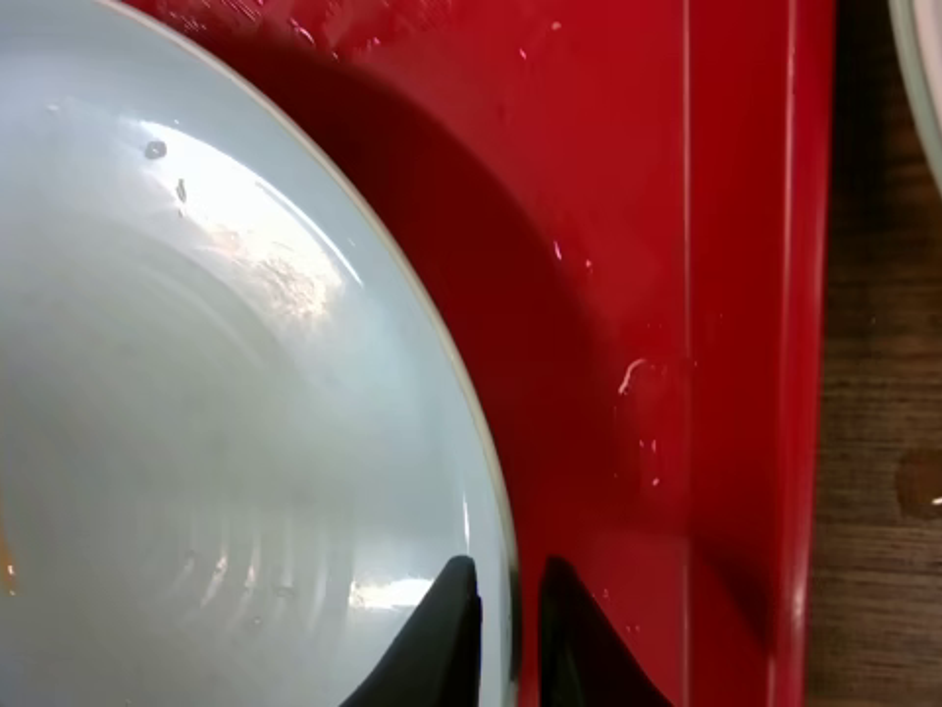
Drag the pale blue plate at column 181, row 393 horizontally toward the nearest side edge of the frame. Which of its sides is at the front, right or left? left
Suppose the red tray at column 674, row 295 gets nudged to the right in the picture; would it end up more centred? no
If you stood in front of the camera looking at it, would the pale blue plate at column 181, row 393 be on your left? no
